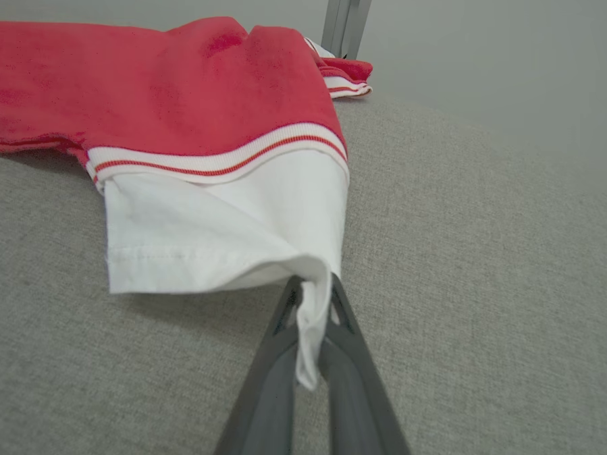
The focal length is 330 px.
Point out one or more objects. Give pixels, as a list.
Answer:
- white sleeve (227, 220)

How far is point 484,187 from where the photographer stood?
24.1 cm

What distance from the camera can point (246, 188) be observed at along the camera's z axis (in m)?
0.158

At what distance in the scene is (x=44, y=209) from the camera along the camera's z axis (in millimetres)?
153

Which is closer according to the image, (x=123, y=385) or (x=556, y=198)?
(x=123, y=385)

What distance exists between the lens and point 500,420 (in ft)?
0.411

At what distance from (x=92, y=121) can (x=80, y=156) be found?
2.7 cm

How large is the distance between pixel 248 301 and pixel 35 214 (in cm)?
10.6

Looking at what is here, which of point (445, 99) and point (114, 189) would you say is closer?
point (114, 189)

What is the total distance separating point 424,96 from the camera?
616 mm

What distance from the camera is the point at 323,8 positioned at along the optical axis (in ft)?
1.897

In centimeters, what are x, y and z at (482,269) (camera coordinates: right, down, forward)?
(9.8, 2.3, 18.0)

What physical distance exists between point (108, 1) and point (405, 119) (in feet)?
2.152

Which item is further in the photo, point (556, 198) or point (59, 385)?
point (556, 198)

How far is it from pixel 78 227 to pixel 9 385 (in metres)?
0.069

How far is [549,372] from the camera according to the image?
0.144 m

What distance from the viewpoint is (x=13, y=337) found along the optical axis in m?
0.116

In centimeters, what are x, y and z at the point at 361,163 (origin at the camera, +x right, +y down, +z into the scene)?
(3.9, -4.3, 22.8)
